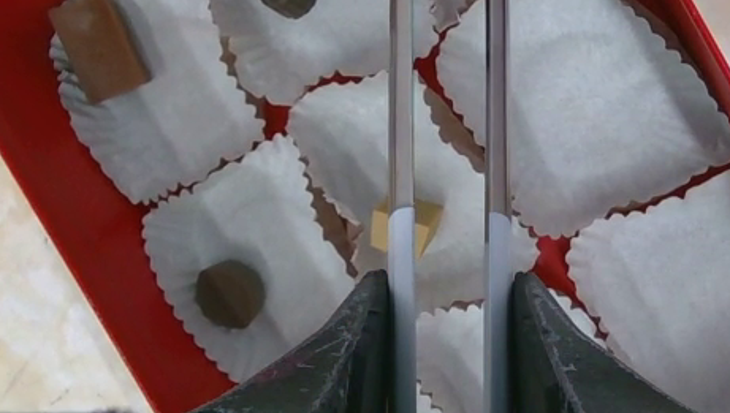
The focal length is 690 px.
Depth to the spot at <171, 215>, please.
10.5 in from the camera.
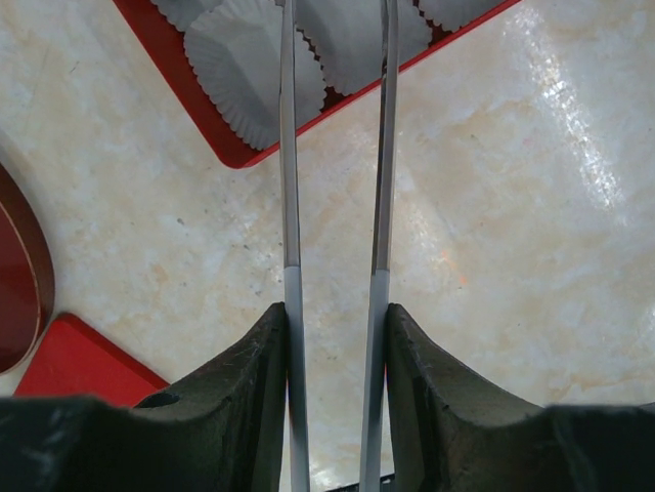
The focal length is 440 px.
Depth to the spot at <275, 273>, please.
13.9 in from the camera.
